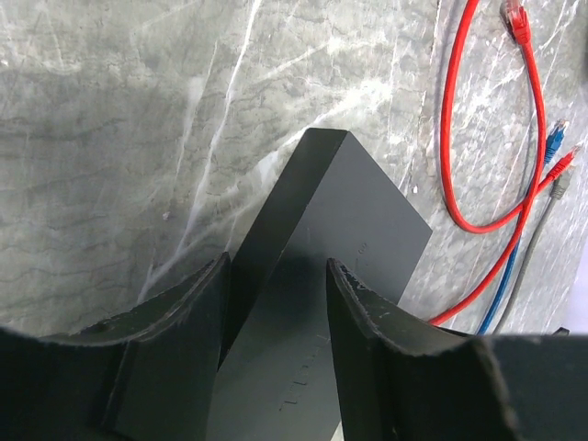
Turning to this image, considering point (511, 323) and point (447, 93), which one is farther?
point (511, 323)

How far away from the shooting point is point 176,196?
13.4cm

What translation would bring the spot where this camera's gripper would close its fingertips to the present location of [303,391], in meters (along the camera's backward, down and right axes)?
(-0.019, 0.062, 0.011)

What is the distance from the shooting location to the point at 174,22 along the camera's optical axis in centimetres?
11.9

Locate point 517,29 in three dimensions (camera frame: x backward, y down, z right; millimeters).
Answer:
(-266, -144, 168)

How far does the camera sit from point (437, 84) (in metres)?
0.23

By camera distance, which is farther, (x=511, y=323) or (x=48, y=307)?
(x=511, y=323)

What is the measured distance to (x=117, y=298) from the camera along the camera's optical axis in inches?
5.04

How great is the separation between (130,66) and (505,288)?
0.43 metres

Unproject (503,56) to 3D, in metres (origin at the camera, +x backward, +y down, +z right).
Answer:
(-0.273, -0.128, 0.162)

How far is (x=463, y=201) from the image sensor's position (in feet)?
0.93

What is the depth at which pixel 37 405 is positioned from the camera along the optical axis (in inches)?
1.67

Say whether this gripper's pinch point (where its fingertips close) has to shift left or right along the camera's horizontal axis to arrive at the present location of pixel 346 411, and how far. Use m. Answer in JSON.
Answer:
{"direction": "right", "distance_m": 0.019}

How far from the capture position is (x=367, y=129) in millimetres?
192

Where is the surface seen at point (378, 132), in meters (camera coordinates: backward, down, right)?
(-0.199, -0.050, 0.047)

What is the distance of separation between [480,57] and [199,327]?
262 mm

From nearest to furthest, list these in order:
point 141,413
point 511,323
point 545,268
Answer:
point 141,413
point 511,323
point 545,268

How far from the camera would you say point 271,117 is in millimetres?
152

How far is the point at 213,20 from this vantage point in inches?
5.00

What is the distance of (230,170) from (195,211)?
2.2cm

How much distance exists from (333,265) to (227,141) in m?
0.06

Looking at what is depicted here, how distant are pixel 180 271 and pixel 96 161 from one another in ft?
0.17

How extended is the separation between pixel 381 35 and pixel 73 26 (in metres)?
0.14

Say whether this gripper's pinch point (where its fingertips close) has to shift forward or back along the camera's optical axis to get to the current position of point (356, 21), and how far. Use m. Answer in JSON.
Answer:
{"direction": "forward", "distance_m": 0.020}

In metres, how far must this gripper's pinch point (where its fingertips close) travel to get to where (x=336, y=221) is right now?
0.03

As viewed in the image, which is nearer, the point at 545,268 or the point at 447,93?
the point at 447,93

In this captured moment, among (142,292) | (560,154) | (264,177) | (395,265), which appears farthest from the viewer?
(560,154)
